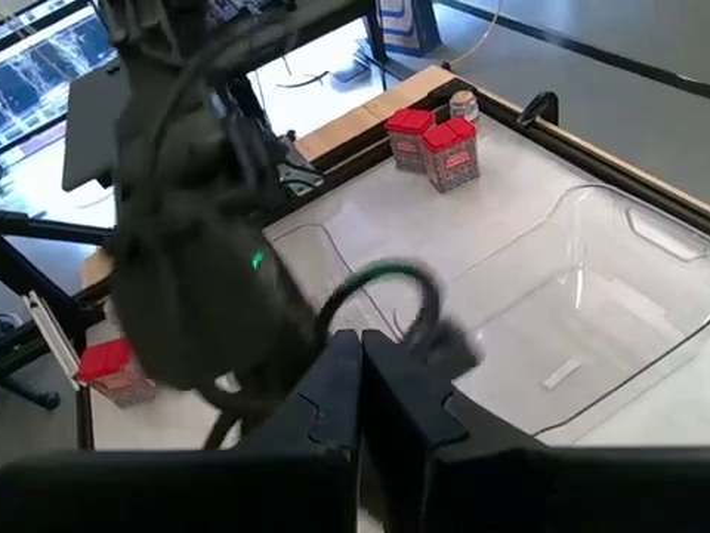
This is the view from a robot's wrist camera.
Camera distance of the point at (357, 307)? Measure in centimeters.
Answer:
It's roughly 61 cm from the lens.
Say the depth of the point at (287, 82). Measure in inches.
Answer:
About 118 in from the camera.
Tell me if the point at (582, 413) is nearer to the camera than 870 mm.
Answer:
yes
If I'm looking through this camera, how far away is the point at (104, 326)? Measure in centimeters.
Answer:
That's 71 cm.
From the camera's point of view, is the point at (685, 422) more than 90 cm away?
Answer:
no
